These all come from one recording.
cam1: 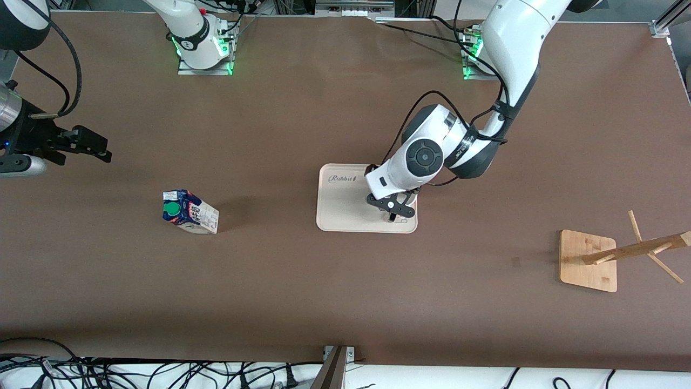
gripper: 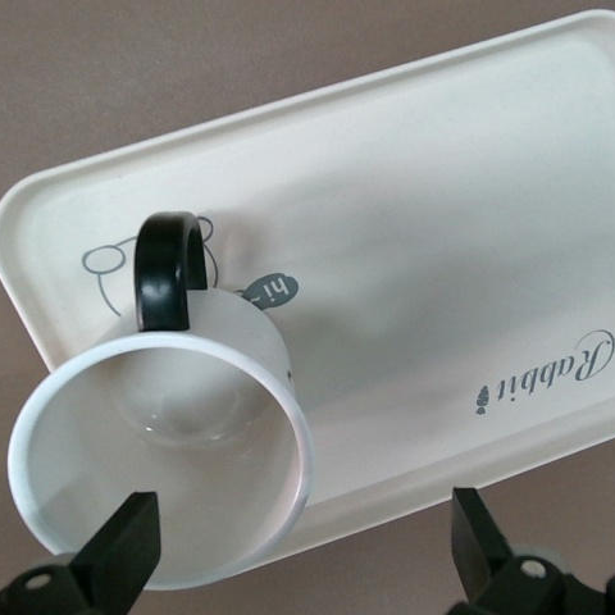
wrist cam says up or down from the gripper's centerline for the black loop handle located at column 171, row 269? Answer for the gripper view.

That's a move up.

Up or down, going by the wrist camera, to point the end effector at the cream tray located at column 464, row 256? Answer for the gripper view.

Go up to aim at the cream tray located at column 464, row 256.

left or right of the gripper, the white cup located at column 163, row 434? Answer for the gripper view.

Should be left.

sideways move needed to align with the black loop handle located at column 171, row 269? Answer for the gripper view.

About 4.3 centimeters to the left.

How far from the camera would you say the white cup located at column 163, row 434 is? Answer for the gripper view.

24.2 centimeters.

